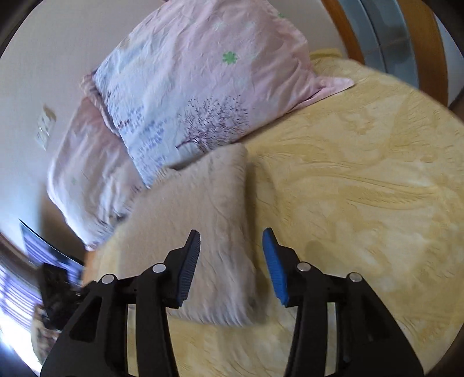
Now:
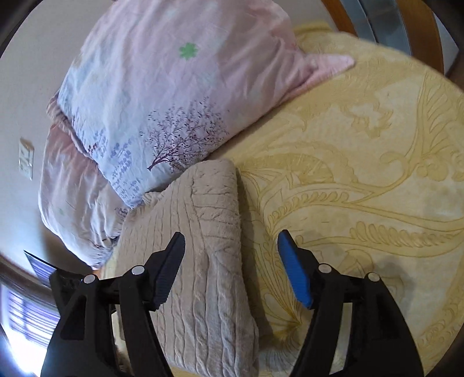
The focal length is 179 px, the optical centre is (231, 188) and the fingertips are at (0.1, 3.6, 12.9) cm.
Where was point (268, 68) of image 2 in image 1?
[287, 81]
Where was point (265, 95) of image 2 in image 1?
[282, 102]
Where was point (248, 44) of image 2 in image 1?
[275, 61]
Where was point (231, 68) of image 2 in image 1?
[260, 76]
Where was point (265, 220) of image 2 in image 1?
[276, 186]
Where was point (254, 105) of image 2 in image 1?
[273, 108]
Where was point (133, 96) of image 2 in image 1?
[177, 83]
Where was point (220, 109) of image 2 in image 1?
[247, 106]
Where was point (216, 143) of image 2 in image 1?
[239, 133]
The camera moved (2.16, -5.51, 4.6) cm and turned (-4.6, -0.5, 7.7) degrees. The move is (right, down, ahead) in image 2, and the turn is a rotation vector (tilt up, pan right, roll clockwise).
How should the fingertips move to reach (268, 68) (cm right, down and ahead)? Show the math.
Same point in image 1: (287, 81)
Lens distortion: too large to triangulate
Depth: about 18.1 cm
Right of the camera: about 4.5 cm
Down from the camera: about -14.8 cm
Offset = (right, down, depth) - fingertips = (4.5, -14.8, 18.1) - (0.1, 3.6, 12.9) = (4.4, -18.4, 5.2) cm
Would closing now pinch that exact spot? no
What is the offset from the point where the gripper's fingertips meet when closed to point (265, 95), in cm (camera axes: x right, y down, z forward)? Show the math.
Same point in image 1: (282, 102)
Lens distortion: too large to triangulate
Depth: about 19.5 cm
Right of the camera: about 4.1 cm
Down from the camera: about -11.3 cm
Offset = (right, down, depth) - fingertips = (4.1, -11.3, 19.5) - (0.1, 3.6, 12.9) = (4.0, -14.9, 6.6) cm
Would closing now pinch that exact spot? no
